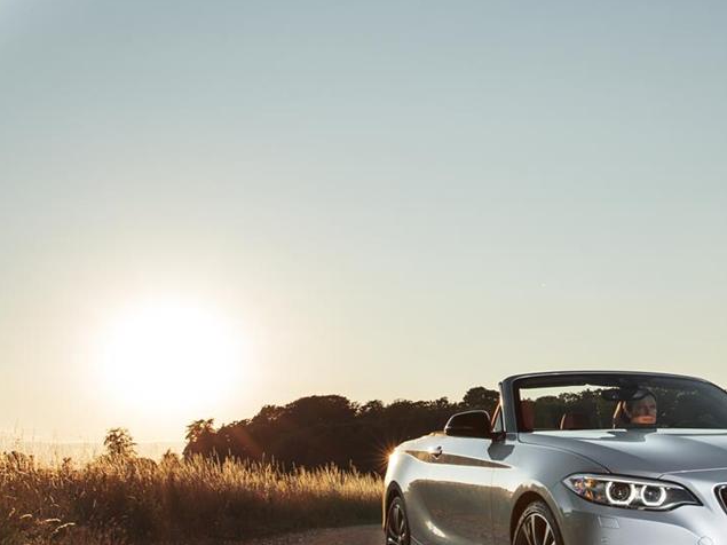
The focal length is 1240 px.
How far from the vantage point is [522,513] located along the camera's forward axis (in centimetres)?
769

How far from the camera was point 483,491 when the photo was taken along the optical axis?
8.32 m

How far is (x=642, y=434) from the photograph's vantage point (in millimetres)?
7928

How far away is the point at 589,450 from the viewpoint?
23.9 feet

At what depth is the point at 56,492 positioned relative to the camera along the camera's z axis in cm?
1398

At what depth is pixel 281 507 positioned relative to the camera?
20765 millimetres

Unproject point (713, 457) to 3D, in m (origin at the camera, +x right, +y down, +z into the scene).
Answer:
(2.04, 1.08, 7.04)

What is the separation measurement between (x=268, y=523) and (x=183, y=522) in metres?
2.77

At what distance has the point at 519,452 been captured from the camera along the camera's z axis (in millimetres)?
7947

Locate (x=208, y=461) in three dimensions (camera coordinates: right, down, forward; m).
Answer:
(-2.69, 3.36, 22.34)

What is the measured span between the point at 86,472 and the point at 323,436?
63226mm

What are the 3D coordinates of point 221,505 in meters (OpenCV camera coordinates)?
(-2.08, 3.48, 18.79)

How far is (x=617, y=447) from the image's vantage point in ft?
24.1

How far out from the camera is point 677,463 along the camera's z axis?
6.92 meters
